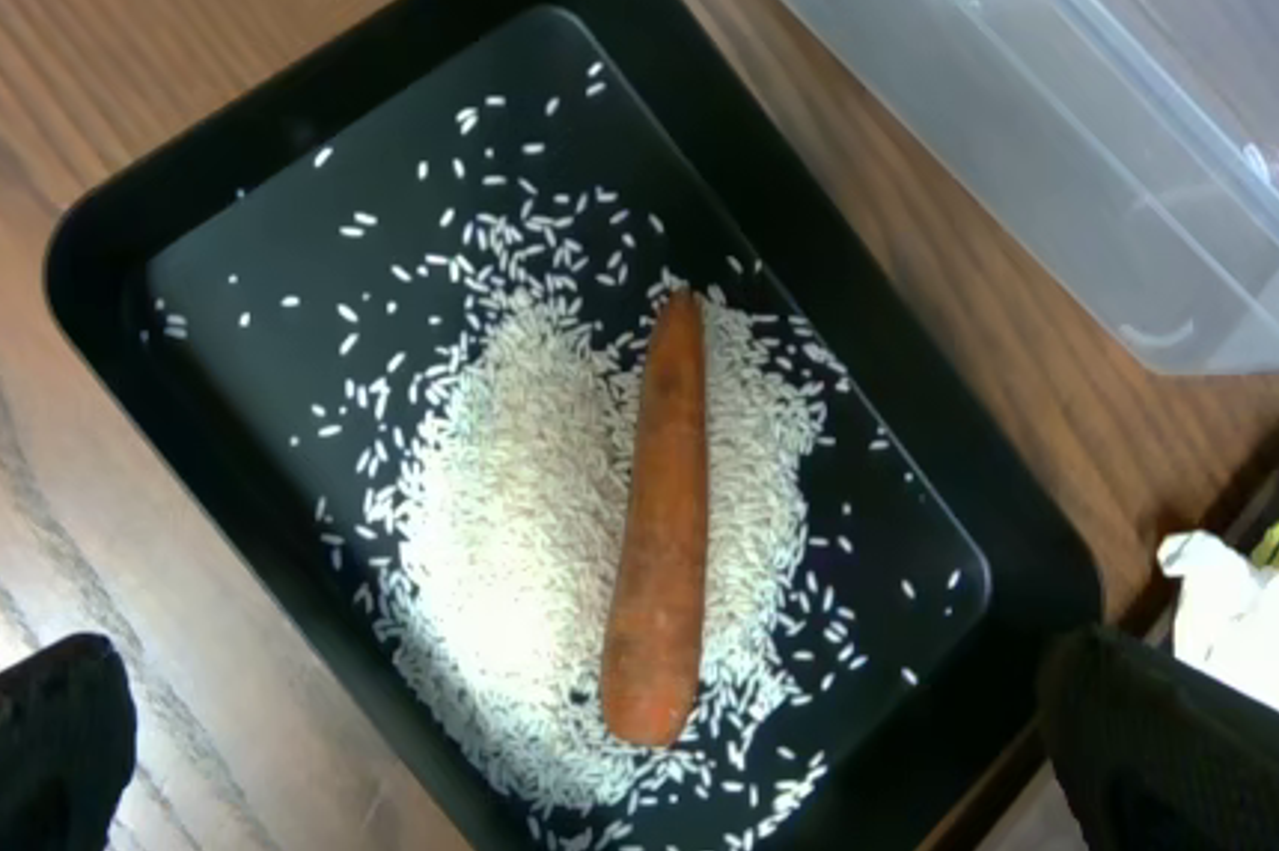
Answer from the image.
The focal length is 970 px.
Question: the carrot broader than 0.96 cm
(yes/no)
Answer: Yes.

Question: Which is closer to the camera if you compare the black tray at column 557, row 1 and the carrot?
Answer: The carrot.

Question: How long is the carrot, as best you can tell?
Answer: 13.1 cm.

